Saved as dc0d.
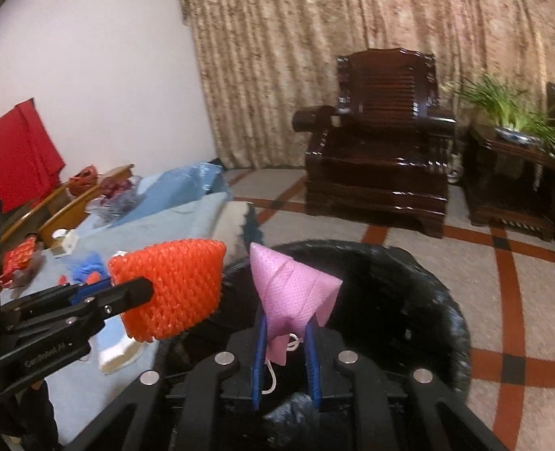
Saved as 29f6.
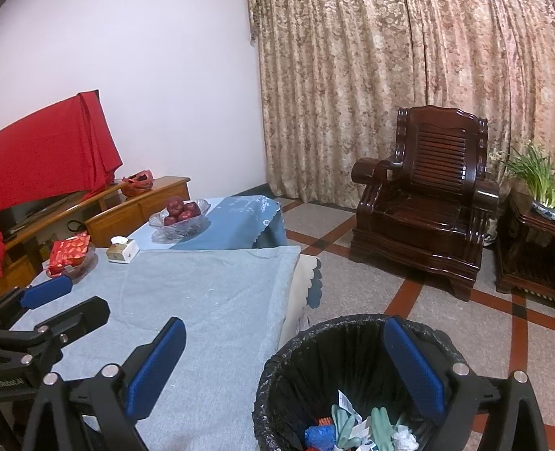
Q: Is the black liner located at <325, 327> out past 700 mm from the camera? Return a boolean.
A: false
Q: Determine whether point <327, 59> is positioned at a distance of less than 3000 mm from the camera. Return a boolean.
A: true
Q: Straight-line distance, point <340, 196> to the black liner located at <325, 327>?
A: approx. 2109 mm
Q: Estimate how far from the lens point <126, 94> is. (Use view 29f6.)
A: approx. 1501 mm
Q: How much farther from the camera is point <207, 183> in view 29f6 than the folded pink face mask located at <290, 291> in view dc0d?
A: 2234 mm
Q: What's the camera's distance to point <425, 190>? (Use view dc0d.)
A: approx. 1008 mm
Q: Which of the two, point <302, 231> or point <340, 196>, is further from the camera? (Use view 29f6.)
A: point <340, 196>
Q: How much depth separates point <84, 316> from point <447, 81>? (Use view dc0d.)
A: approx. 1081 mm
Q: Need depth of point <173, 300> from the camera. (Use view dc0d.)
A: approx. 164 mm
